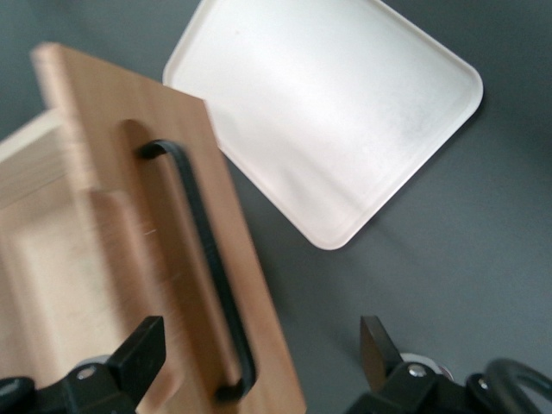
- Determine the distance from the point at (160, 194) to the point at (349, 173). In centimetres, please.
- 28.0 cm
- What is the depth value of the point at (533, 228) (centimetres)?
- 35.4 cm
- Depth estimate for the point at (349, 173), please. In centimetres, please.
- 42.9 cm
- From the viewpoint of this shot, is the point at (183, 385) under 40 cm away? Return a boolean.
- true
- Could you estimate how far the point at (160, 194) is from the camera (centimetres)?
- 20.4 cm
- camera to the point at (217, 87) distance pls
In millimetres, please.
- 498 mm
